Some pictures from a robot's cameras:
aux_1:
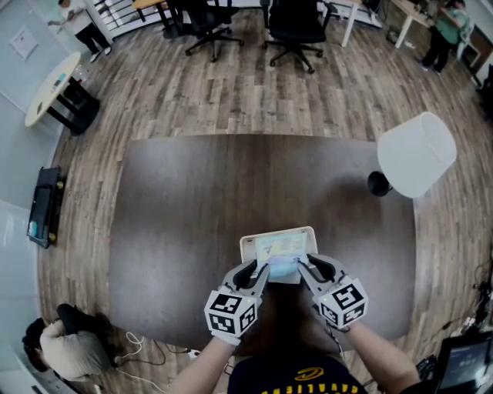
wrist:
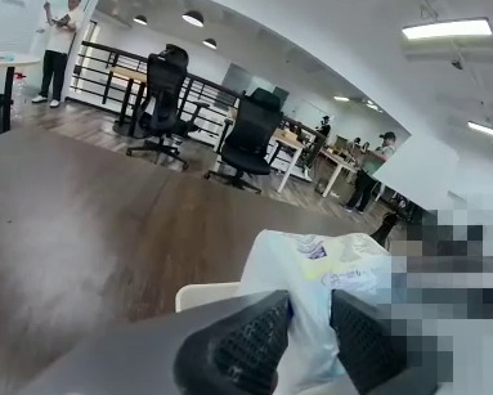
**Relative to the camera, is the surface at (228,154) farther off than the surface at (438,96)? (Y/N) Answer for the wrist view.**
N.

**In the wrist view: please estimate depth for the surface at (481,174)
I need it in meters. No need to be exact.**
Approx. 2.4 metres.

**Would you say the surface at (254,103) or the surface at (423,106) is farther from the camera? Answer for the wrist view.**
The surface at (423,106).

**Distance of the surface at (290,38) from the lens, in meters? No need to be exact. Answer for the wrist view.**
Approx. 2.6 metres.

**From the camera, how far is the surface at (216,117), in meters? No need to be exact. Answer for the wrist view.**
Approx. 3.4 metres.

